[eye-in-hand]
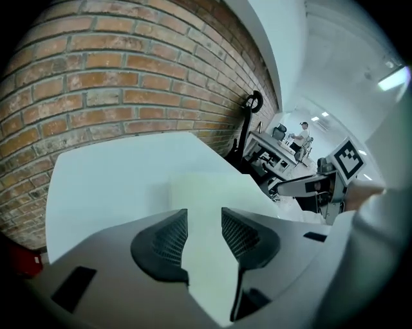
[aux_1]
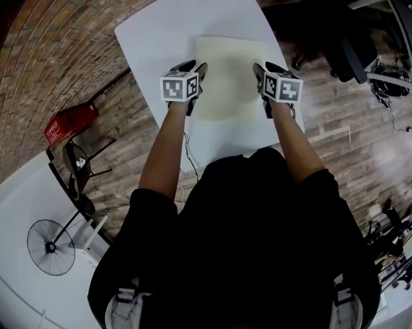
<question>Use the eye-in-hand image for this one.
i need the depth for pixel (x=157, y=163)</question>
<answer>29.1 centimeters</answer>
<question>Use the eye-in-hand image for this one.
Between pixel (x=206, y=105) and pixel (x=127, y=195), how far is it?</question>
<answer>55.1 centimeters</answer>
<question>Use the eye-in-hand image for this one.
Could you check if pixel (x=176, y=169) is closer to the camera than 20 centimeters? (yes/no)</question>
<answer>no</answer>
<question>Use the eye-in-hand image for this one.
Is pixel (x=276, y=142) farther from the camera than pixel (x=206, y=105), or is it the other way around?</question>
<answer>pixel (x=276, y=142)</answer>
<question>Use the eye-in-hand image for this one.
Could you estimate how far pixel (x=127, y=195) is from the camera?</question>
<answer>18.7 centimeters</answer>
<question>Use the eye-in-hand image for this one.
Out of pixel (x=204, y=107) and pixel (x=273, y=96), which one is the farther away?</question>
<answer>pixel (x=273, y=96)</answer>
